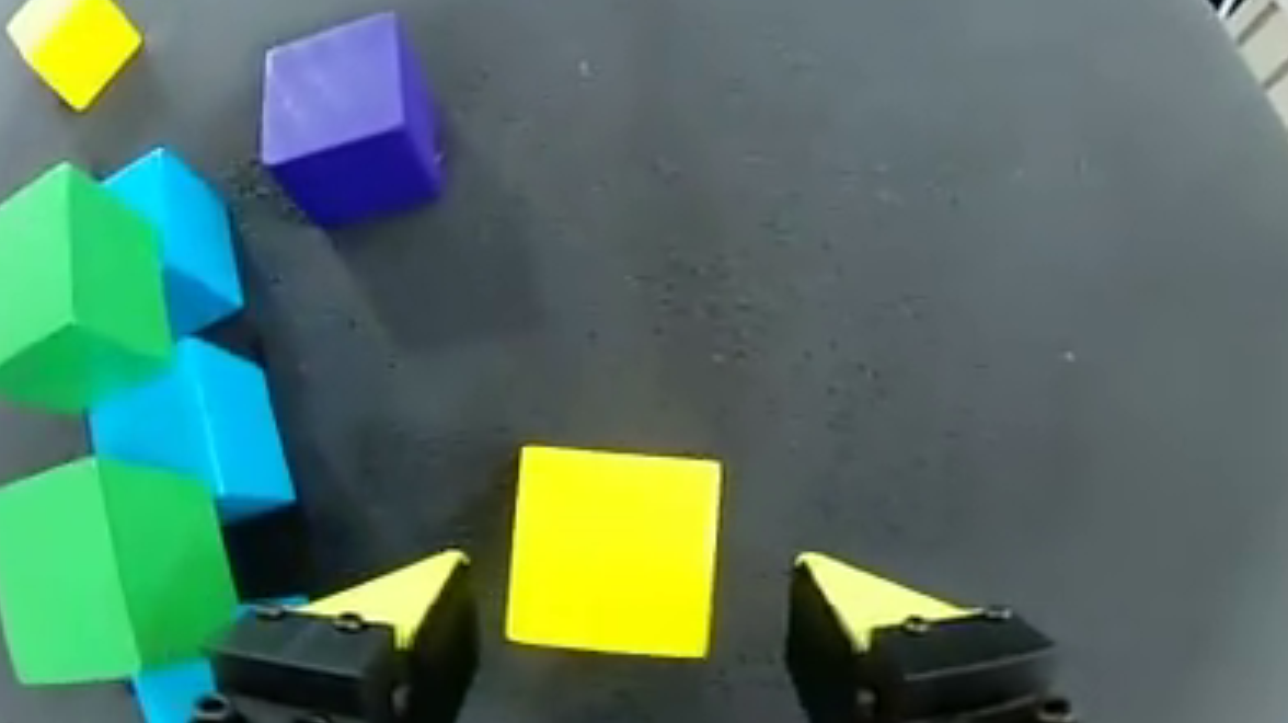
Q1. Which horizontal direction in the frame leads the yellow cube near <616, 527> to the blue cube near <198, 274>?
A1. left

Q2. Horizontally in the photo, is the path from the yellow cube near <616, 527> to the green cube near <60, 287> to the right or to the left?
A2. left

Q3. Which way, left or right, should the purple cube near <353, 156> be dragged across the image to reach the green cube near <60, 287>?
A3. left

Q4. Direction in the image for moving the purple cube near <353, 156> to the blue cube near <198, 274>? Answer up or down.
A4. down

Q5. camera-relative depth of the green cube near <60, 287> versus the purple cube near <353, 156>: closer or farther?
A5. closer

